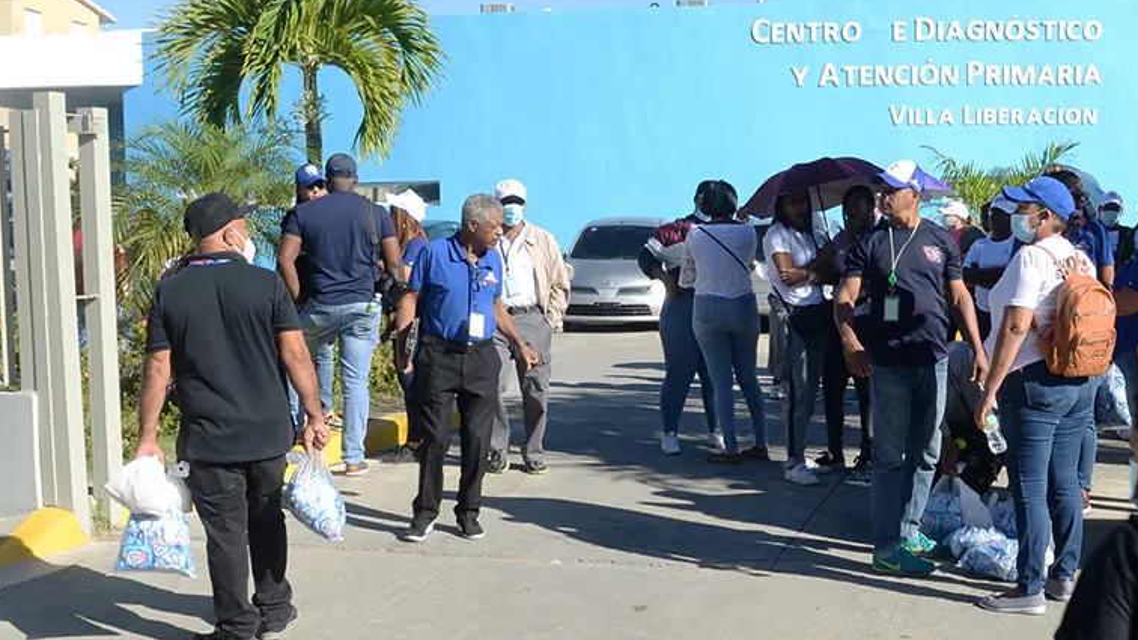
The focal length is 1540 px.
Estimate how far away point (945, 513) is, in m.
7.461
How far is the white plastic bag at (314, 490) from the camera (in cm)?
629.3
